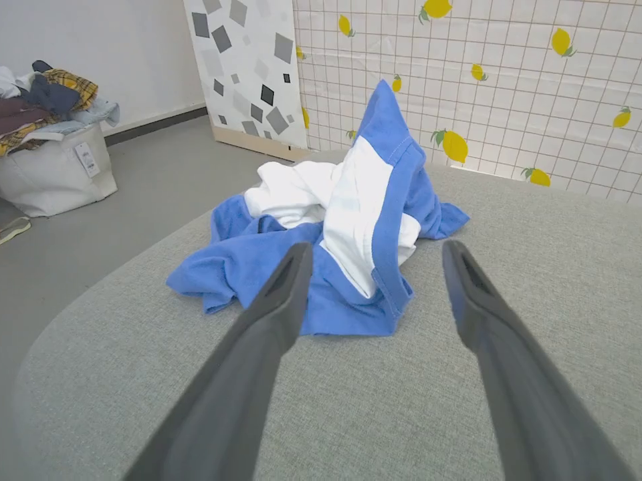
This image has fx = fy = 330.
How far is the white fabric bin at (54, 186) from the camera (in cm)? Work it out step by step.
Physical size: about 22.0 cm
Edge pixels: (40, 146), (63, 212)
Size in the image = sqrt((63 - 40)^2 + (212 - 146)^2) = 70 px
Depth = focal length * physical size / size in the image = 330 * 22.0 / 70 = 103.7 cm
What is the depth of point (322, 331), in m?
0.244
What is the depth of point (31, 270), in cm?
84.2
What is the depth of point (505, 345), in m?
0.070
